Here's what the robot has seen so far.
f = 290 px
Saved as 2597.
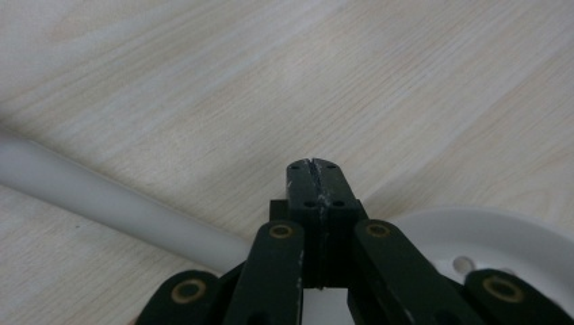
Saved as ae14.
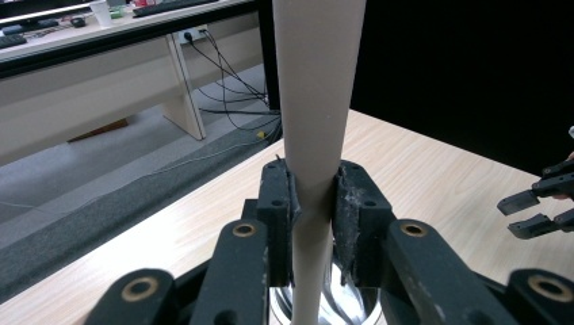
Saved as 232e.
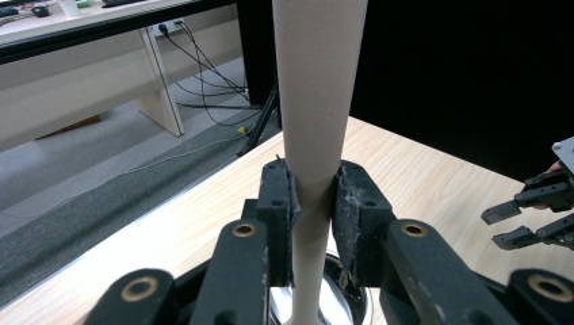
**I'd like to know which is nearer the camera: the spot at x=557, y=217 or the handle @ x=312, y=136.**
Closer: the handle @ x=312, y=136

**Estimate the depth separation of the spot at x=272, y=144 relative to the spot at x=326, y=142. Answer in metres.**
About 0.553 metres further away.

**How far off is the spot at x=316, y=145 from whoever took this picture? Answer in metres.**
It's 0.086 metres away.

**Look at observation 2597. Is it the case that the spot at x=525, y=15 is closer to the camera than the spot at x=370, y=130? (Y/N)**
N.

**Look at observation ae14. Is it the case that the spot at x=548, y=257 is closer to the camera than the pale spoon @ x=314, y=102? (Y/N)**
N.

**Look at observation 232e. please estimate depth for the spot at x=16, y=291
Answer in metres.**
The depth is 1.105 metres.

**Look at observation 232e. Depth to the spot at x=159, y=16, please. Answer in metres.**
About 1.040 metres.

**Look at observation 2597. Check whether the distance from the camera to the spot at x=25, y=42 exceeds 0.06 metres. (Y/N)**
Y.

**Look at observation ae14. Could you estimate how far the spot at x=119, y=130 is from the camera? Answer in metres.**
The depth is 2.116 metres.

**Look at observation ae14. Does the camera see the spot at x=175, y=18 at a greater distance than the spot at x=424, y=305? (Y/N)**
Y.

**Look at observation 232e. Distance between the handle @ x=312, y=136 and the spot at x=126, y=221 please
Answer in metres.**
About 1.502 metres apart.

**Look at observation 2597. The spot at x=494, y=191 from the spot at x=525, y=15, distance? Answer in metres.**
My estimate is 0.102 metres.

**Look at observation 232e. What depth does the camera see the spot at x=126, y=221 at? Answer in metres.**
About 1.354 metres.

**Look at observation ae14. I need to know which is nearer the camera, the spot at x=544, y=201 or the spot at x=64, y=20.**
Going with the spot at x=544, y=201.

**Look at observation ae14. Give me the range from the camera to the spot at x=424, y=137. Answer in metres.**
Somewhere near 0.629 metres.

